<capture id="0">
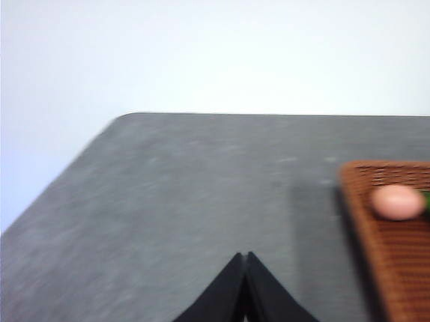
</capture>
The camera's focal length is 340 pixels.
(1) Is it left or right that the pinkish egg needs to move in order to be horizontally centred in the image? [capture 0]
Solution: Left.
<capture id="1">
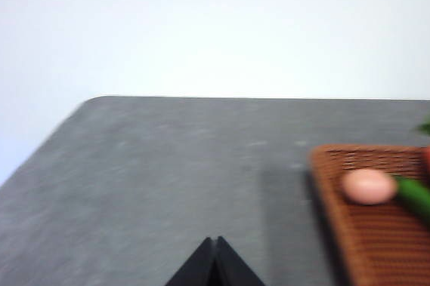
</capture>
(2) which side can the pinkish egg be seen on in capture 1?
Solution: Right.
